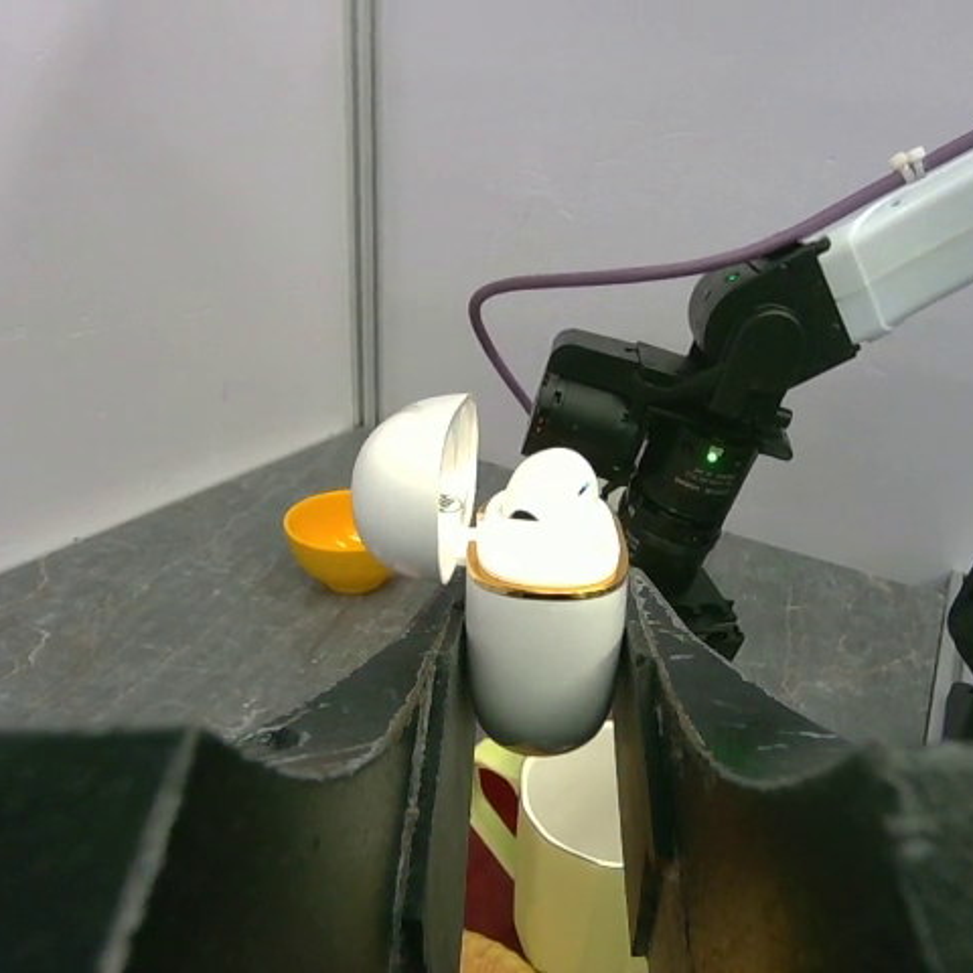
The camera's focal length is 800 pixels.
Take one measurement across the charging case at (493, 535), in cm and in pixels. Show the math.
Real size ≈ 5.9 cm
Edges: (410, 406), (607, 713)
Size in pixels = sqrt((607 - 410)^2 + (713 - 406)^2) = 365 px
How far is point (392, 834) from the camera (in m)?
0.063
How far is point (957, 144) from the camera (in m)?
0.356
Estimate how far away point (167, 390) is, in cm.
79.1
